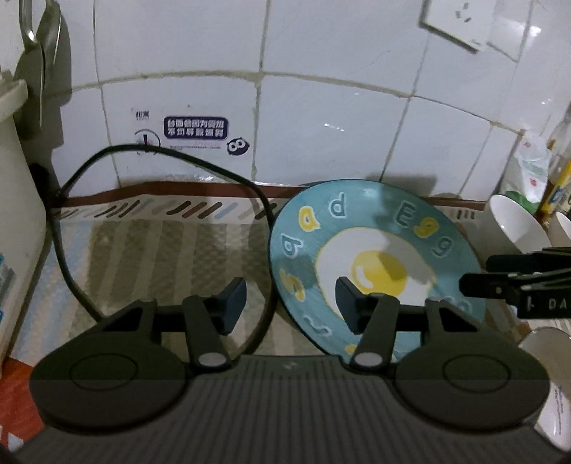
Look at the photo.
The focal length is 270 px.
Estimate depth: point 258,251. No need to be exact. Reply in plain English.
I'd estimate 22 cm.
Distance from point 117,53 to point 429,50? No need to be exact. Reply in plain English.
Close to 29 cm.
Please report the distance between the lens and point 371,44. No need to be exact. Reply in plain English.
Somewhere near 19 cm.
Distance of point 383,317 from the lens? No need to be exact. Reply in plain English.
Approximately 8 cm.
